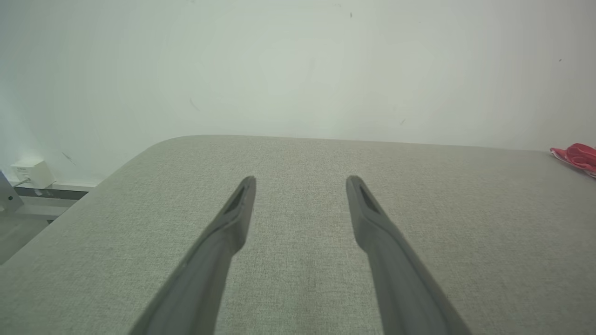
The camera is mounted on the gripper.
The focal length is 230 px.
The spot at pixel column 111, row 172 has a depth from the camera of 71.9 centimetres.
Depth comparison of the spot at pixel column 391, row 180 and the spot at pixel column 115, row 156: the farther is the spot at pixel column 115, row 156.
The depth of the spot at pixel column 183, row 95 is 60.2 centimetres.
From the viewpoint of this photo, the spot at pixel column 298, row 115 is 62.3 centimetres away.
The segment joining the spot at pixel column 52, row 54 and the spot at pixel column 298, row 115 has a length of 68.0 centimetres.
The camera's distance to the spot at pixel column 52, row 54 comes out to 55.3 centimetres.
